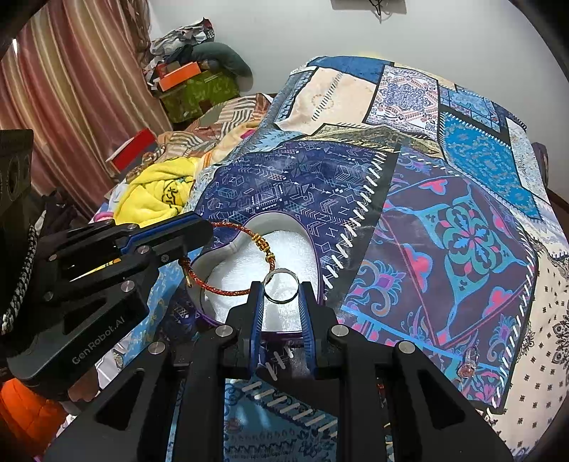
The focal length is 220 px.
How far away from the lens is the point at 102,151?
1153 mm

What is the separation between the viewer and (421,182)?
176 mm

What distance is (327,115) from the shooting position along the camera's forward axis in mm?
419

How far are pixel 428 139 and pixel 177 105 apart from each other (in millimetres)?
1575

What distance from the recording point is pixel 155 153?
0.75 m

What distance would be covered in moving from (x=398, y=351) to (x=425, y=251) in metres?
0.12

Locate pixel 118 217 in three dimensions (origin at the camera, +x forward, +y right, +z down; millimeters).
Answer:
(399, -358, -40)

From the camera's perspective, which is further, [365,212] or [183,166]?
[183,166]

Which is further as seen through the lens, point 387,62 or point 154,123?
point 154,123

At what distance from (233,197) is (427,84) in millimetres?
604

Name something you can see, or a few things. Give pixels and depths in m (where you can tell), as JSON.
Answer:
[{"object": "bracelet", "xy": [230, 292]}, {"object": "silver ring", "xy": [280, 272]}, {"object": "box", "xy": [295, 245], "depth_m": 0.164}]

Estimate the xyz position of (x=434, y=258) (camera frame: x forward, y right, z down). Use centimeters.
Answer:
(14.4, 12.8, 1.9)

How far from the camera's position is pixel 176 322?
173 mm

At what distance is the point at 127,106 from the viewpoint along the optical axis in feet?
3.79

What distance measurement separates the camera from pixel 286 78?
1.24m

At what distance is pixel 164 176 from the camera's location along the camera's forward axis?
41.1 cm

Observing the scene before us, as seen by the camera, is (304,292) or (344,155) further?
(344,155)

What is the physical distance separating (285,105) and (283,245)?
15.70 inches
